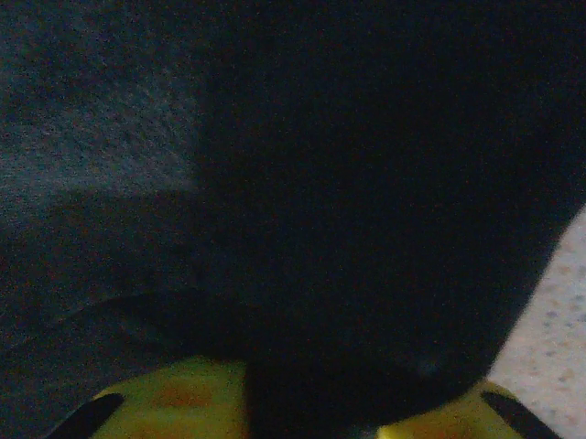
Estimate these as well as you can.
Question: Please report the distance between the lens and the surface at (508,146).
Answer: 74 mm

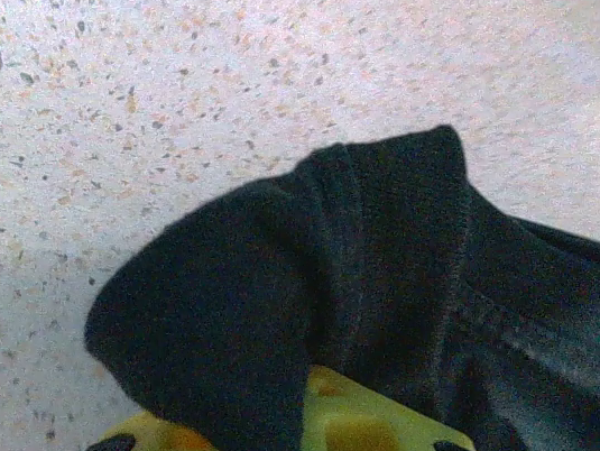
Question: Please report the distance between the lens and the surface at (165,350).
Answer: 57 mm

